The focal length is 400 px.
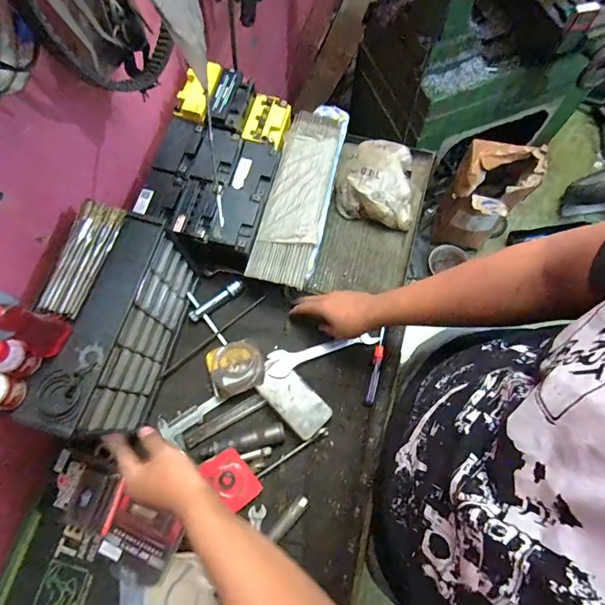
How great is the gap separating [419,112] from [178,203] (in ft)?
2.816

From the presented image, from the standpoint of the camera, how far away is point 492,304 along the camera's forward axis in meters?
0.457

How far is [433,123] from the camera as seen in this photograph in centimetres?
122.8

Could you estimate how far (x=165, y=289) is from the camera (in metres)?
0.637

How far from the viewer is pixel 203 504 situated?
42.5 cm

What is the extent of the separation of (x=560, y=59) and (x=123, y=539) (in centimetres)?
151.6

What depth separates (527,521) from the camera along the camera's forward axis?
0.784 ft

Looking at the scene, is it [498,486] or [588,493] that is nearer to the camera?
[588,493]

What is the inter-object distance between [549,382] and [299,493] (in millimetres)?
487

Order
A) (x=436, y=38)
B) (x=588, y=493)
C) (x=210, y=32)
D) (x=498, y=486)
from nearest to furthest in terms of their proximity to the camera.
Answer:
(x=588, y=493)
(x=498, y=486)
(x=210, y=32)
(x=436, y=38)

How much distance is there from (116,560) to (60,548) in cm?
9.0

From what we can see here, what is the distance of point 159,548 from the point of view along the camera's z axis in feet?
1.951

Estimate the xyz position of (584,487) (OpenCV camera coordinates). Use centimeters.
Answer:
(14.7, 9.7, 21.2)

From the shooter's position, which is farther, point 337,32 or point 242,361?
point 337,32

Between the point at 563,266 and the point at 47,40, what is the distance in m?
0.542

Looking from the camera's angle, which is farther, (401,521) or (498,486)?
(401,521)

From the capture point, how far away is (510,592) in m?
0.215

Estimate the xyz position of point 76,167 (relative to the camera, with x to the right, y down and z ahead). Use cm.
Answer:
(-32.6, -19.5, 58.3)

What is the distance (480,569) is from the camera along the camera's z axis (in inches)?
9.43

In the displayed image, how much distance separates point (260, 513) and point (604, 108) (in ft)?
6.322

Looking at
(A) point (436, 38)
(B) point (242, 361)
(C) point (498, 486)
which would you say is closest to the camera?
(C) point (498, 486)

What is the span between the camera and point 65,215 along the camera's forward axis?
0.574 m

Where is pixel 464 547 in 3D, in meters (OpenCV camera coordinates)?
(0.104, 0.158, 0.260)
